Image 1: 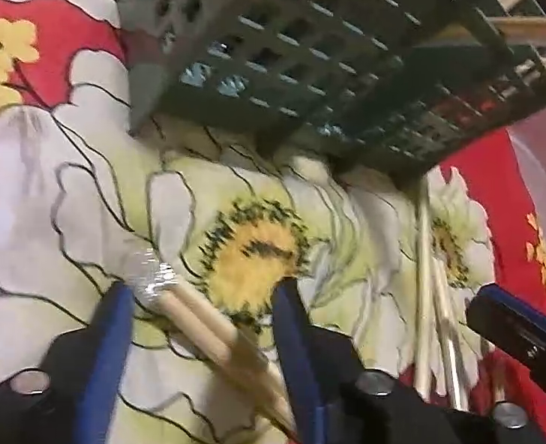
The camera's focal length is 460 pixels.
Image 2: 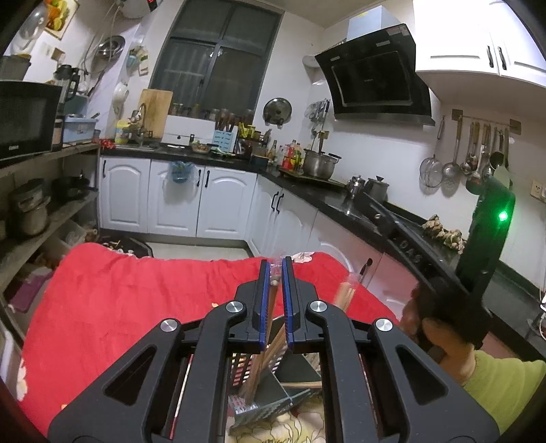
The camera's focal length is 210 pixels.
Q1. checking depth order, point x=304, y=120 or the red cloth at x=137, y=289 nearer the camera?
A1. the red cloth at x=137, y=289

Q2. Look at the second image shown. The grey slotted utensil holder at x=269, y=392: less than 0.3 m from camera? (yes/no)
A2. yes

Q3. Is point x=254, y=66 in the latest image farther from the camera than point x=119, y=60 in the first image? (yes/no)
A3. yes

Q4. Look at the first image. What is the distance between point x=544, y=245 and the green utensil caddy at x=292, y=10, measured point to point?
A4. 0.424 m

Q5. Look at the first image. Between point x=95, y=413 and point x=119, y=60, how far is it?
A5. 0.113 m

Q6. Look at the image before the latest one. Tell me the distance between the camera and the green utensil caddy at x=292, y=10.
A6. 0.114 m

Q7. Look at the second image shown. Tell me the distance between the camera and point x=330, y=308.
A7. 0.077 m

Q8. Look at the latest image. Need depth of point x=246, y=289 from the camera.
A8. 0.094 m

